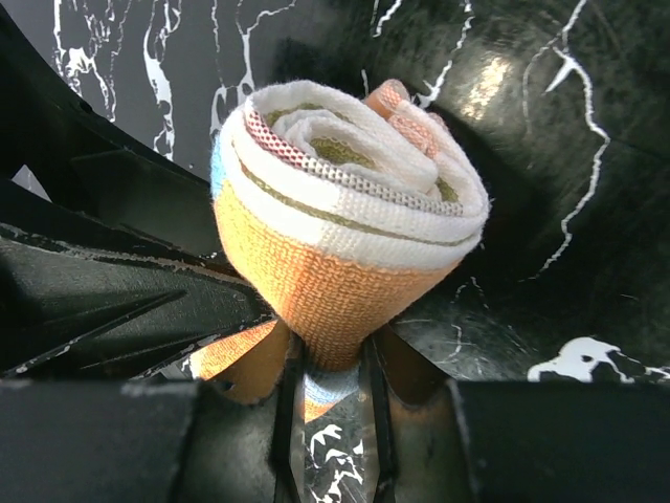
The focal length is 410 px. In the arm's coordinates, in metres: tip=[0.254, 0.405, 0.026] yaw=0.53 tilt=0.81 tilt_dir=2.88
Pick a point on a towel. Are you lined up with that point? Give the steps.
Towel: pixel (352, 201)
Going straight down, the gripper lands at: (361, 293)
Gap right in the image ≈ 0.036 m (measured in the arm's xy plane; from this camera angle, the point appears left of the landing spot)
Gap up in the image ≈ 0.050 m
Image right, in the arm's axes = (cos(yaw), sin(yaw)) = (cos(0.53), sin(0.53)) = (0.863, 0.506)
Image up, in the arm's axes = (-sin(yaw), cos(yaw)) = (-0.506, 0.863)
Move = gap right · image right + gap up · image up = 0.036 · (0.863, 0.506) + 0.050 · (-0.506, 0.863) = (0.006, 0.061) m
Goal = tip + move = (0.254, 0.405) + (0.006, 0.061) = (0.260, 0.466) m
Distance to move = √(0.006² + 0.061²) = 0.061 m
Lined up (within 0.02 m)? 0.061 ≥ 0.02, so no
